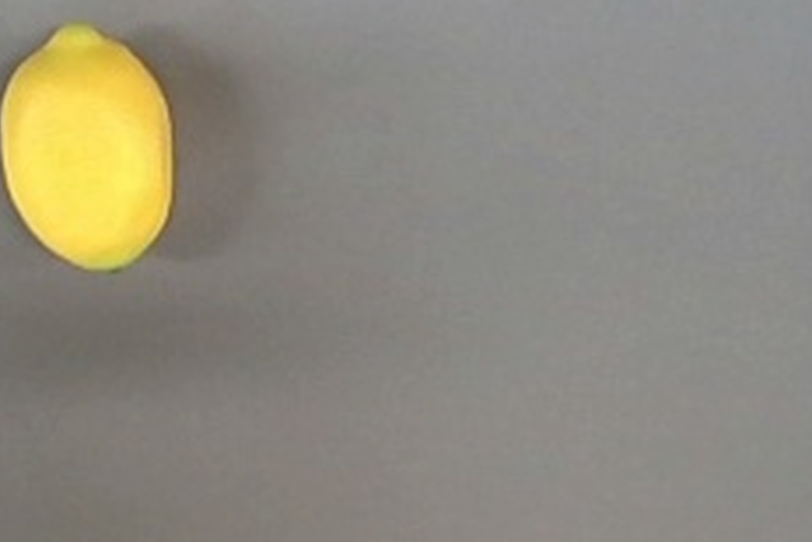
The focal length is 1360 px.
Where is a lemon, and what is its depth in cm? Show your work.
Position in the image: (82, 106)
Opposite edges: (85, 26), (85, 267)
Span in the image = 267 - 26 = 241 px
Real span: about 8.8 cm
Distance from the camera = focal length * real span / span in the image = 1360 * 8.8 / 241 = 49.7 cm
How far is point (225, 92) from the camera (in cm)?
52.7
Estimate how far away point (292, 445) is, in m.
0.56
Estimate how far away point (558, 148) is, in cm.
52.7
